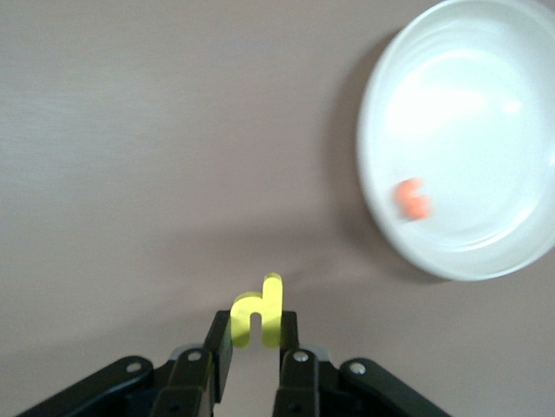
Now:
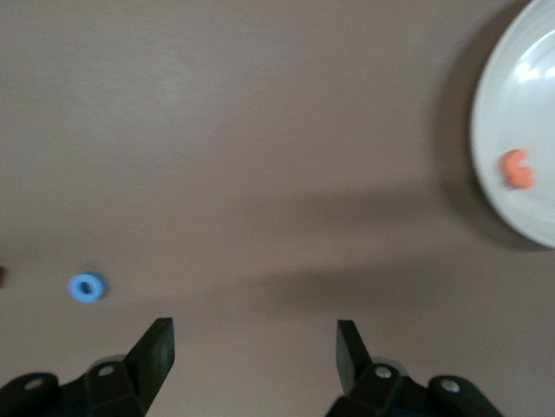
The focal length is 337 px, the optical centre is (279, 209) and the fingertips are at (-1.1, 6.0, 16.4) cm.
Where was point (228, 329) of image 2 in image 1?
out of view
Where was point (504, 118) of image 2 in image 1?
[394, 148]
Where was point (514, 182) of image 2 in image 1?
[412, 212]
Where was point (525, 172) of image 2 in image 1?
[422, 201]
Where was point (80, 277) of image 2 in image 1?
out of view
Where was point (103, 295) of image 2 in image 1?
out of view
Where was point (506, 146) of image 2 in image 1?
[399, 175]
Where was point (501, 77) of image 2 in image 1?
[385, 107]
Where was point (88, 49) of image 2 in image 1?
out of view
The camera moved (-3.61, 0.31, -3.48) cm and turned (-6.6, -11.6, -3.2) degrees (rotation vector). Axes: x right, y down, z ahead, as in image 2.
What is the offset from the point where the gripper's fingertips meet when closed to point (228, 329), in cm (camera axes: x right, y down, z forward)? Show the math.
Same point in image 1: out of view, so can't triangulate
Estimated depth ≈ 28.9 cm
Right of the camera = (x − centre x) × depth / focal length = (228 − 279) × 28.9 / 337 = -4.4 cm
Down from the camera = (y − centre y) × depth / focal length = (329 − 209) × 28.9 / 337 = 10.3 cm
Offset = (right, down, depth) − fingertips = (-4.4, 10.3, 28.9) − (-1.1, 6.0, 16.4) = (-3.3, 4.3, 12.5) cm
Between the fingers? no
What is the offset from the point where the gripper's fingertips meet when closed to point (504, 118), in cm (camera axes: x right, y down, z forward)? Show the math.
Same point in image 1: (394, 148)
Lens distortion: small, but the point shifts too little to triangulate reliably
Estimated depth ≈ 24.7 cm
Right of the camera ≈ 16.7 cm
Down from the camera ≈ -6.8 cm
Offset = (right, down, depth) − fingertips = (16.7, -6.8, 24.7) − (-1.1, 6.0, 16.4) = (17.8, -12.8, 8.3) cm
Between the fingers? no
